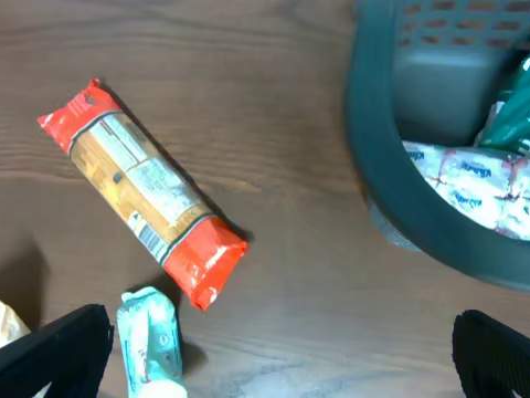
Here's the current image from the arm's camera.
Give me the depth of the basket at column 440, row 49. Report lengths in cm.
40.4
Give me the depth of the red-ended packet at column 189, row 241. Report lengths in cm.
37.3
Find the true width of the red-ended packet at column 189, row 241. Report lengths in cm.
8.1
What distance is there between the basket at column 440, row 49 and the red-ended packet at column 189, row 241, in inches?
13.8
